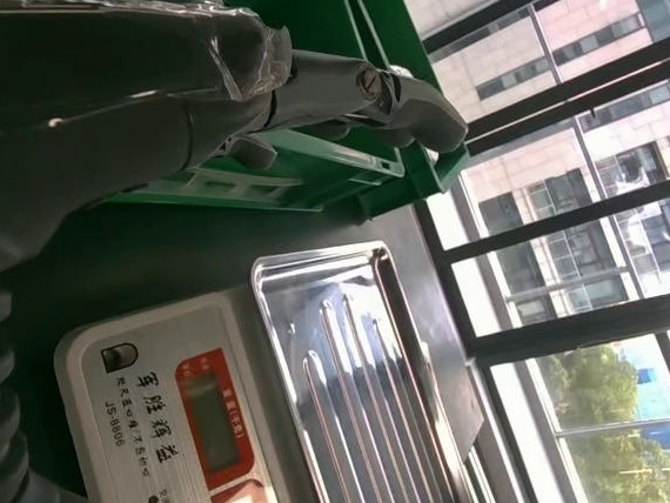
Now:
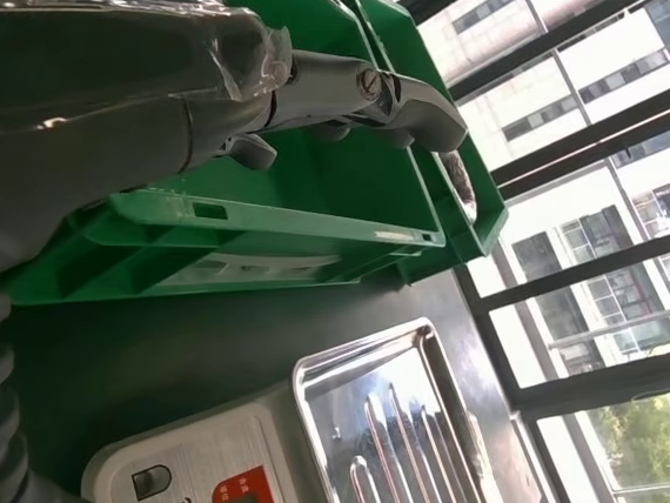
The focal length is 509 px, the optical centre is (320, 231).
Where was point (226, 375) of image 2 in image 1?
[191, 281]
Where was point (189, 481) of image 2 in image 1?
[154, 358]
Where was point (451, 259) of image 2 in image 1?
[411, 194]
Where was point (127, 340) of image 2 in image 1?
[97, 239]
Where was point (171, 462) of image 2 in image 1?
[137, 341]
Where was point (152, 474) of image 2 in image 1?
[119, 351]
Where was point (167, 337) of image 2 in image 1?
[135, 242]
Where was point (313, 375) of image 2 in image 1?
[270, 273]
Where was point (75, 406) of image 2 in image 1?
[48, 291]
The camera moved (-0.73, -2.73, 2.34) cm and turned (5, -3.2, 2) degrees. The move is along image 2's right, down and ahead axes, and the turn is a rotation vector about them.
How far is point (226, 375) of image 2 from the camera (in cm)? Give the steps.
In image 1: (191, 281)
Lens distortion: small
Without the rotation = (191, 281) rotated by (-5, 3.2, -2) degrees = (222, 329)
Shift in y = 329 - 375 = -46 px
Pixels from centre = 329 - 231 = 98 px
Depth = (focal length · move down - pixels from centre · move ahead) / shift = (509 · (-2.73) - 98 · 2.34) / (-46) = (-1389.57 - 229.32) / (-46) = -1618.89 / (-46) = 35.2 cm
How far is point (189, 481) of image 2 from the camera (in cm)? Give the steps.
In image 1: (154, 358)
Lens distortion: small
Without the rotation = (154, 358) rotated by (-5, 3.2, -2) degrees = (186, 409)
Shift in y = 409 - 481 = -72 px
Pixels from centre = 409 - 231 = 178 px
Depth = (focal length · move down - pixels from centre · move ahead) / shift = (509 · (-2.73) - 178 · 2.34) / (-72) = (-1389.57 - 416.52) / (-72) = -1806.09 / (-72) = 25.1 cm
